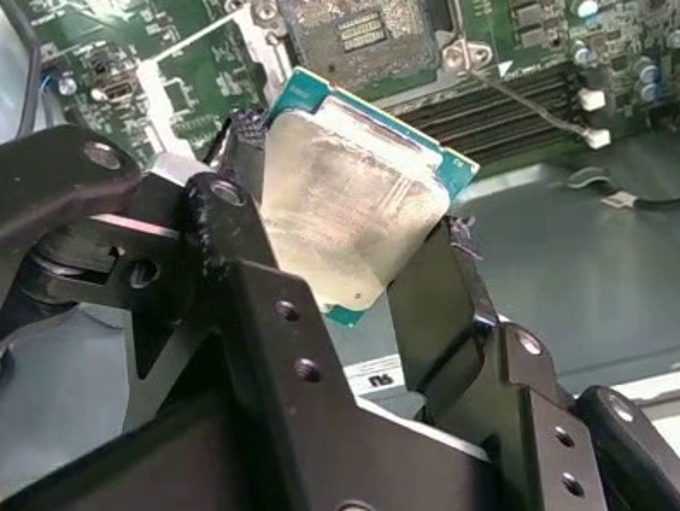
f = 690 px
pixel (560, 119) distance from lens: 322 mm
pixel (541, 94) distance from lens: 315 mm
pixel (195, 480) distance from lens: 66 mm
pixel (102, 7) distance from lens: 285 mm
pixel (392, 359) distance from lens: 271 mm
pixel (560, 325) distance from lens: 261 mm
